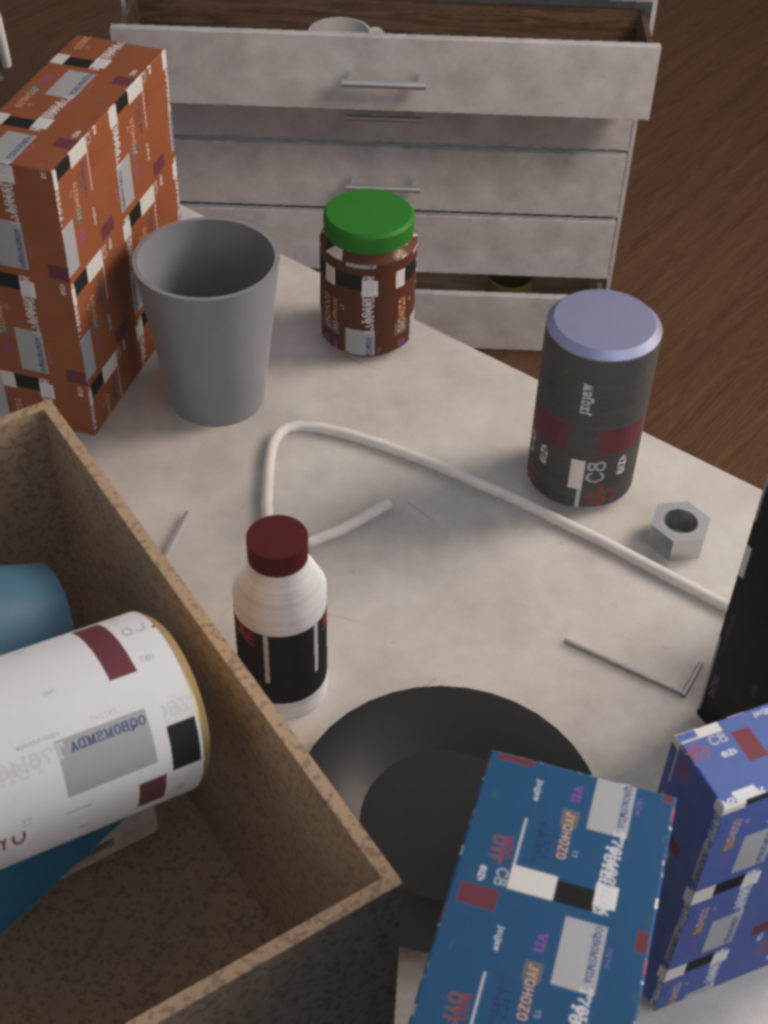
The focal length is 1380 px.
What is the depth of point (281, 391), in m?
0.919
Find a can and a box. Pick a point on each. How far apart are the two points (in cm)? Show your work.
Can: at (592, 397), depth ~ 77.9 cm
Box: at (81, 225), depth ~ 79.7 cm
Offset in the image plane ~ 31.0 cm
Depth offset = 79.7 - 77.9 = 1.8 cm
Straight-line distance = sqrt(offset in the image plane**2 + depth offset**2) = sqrt(31.0**2 + 1.8**2) = 31.1 cm
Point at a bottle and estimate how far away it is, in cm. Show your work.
Pixel: (282, 616)
Edges: (234, 618), (326, 618)
Size in the image = 326 - 234 = 92 px
Actual size ~ 4.6 cm
Depth = focal length * actual size / size in the image = 1380 * 4.6 / 92 = 69.0 cm
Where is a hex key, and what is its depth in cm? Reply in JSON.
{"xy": [639, 673], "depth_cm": 75.0}
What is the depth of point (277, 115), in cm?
211.5
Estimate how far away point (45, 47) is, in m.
3.129
